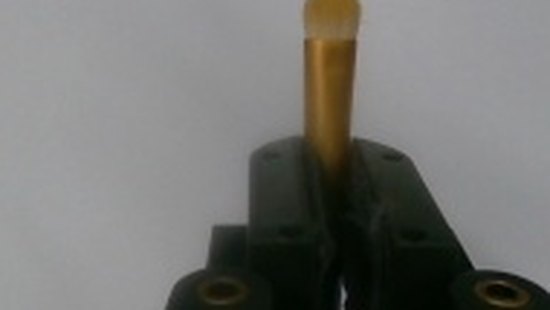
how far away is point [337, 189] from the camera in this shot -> 8.9 cm
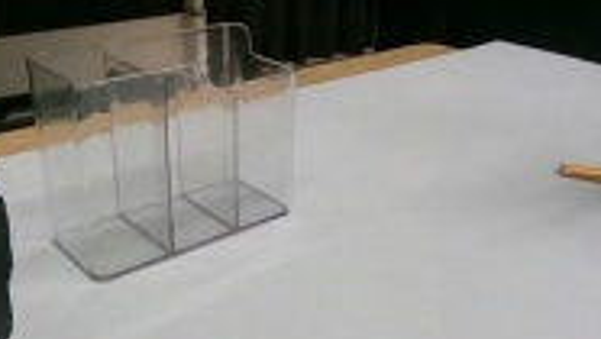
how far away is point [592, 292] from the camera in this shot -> 35.0 cm
